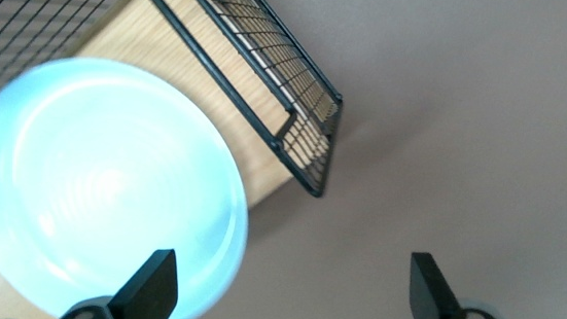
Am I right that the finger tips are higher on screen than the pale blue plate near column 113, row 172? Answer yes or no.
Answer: no
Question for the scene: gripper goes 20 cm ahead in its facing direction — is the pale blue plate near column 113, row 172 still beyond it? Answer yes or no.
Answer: no
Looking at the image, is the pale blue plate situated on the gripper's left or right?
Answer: left
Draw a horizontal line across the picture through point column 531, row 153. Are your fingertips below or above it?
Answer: below
